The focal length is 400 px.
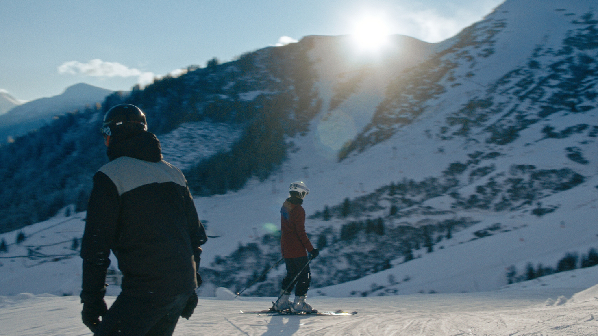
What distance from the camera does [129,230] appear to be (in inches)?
81.4

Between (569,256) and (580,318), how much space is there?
14.0m

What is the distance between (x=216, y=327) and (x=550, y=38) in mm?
55015

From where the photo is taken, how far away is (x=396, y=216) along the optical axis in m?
24.8

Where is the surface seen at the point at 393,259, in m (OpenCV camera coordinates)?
(4.86, 4.67, 20.29)

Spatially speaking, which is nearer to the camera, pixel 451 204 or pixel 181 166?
pixel 451 204

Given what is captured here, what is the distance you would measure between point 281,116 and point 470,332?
4505 centimetres

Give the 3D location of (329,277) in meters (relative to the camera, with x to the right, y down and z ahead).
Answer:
(1.55, 5.38, 19.70)

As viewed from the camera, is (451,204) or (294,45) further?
(294,45)

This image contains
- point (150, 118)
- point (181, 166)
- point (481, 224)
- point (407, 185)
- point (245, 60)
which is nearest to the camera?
point (481, 224)

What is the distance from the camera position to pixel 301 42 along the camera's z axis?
64.6m

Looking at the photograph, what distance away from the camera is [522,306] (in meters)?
7.14

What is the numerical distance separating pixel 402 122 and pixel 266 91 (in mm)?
20518

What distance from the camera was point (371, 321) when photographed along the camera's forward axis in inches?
220

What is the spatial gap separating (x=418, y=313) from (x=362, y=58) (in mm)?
56489

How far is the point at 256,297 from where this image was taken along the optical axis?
9.49m

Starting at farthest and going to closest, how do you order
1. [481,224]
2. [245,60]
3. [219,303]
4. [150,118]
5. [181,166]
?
[245,60] > [150,118] > [181,166] > [481,224] > [219,303]

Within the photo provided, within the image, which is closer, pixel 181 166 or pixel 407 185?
pixel 407 185

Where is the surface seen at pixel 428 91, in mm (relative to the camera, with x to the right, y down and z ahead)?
(15403, -9099, 46017)

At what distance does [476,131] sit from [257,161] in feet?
68.9

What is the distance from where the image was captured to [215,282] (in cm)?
1957

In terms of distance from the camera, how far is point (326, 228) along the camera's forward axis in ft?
79.1

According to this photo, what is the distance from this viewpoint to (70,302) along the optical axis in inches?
293
